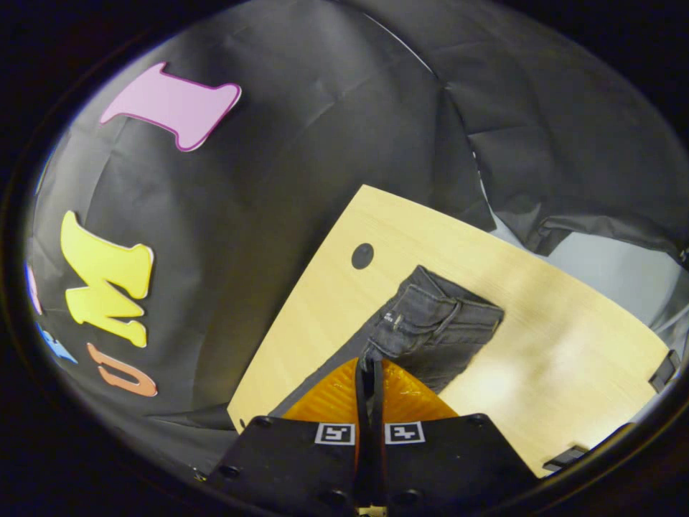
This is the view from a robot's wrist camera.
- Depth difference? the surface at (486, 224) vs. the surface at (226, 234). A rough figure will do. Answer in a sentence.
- Relative to the surface at (226, 234), the surface at (486, 224) is further back by 453 millimetres.
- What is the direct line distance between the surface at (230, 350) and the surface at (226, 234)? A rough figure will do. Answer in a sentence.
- The surface at (230, 350) and the surface at (226, 234) are 401 millimetres apart.
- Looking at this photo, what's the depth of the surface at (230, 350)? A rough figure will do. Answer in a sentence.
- From where the picture was taken, the surface at (230, 350) is about 576 millimetres away.
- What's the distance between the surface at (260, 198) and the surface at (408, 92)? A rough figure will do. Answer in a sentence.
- The segment joining the surface at (260, 198) and the surface at (408, 92) has a length of 447 millimetres.
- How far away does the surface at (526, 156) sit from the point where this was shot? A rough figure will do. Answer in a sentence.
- The estimated depth of the surface at (526, 156) from the camera is 497 millimetres.
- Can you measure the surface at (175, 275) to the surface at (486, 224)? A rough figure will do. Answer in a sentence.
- Measured point to point, the surface at (175, 275) and the surface at (486, 224) are 1127 millimetres apart.
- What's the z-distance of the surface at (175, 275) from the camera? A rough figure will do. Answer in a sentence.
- The surface at (175, 275) appears at a camera distance of 396 millimetres.
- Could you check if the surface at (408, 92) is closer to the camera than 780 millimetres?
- yes
